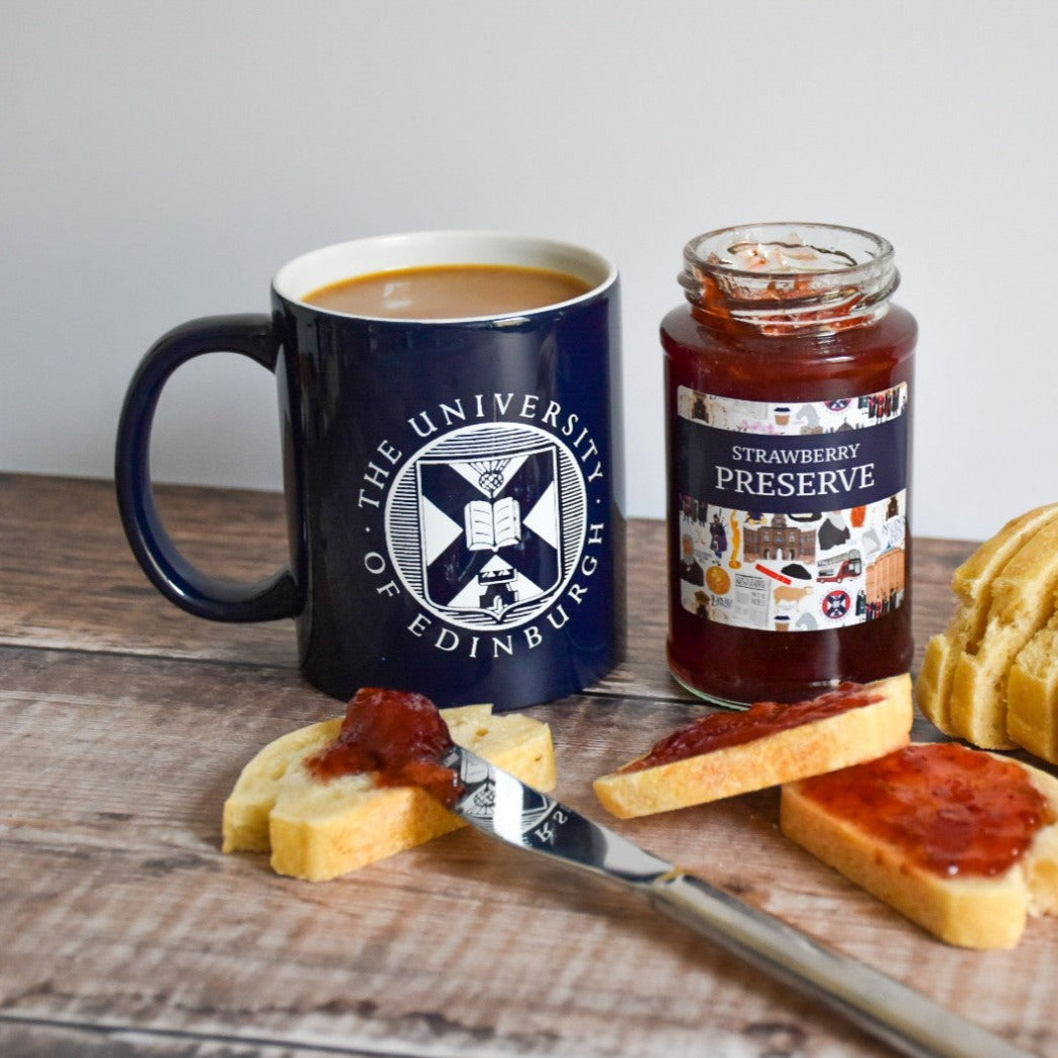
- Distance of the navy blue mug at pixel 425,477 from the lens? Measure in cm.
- 54.2cm
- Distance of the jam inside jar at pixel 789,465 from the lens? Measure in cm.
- 53.7cm
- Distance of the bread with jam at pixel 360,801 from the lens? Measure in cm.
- 50.8cm
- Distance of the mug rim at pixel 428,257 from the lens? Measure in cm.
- 58.8cm
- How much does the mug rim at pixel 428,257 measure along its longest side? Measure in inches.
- 3.3in
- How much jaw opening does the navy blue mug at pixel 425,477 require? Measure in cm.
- 11.9cm
